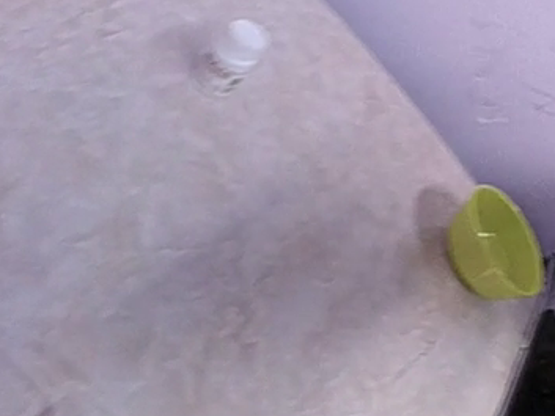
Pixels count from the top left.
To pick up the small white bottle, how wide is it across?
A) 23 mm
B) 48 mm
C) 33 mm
C
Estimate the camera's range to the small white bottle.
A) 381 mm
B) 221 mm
A
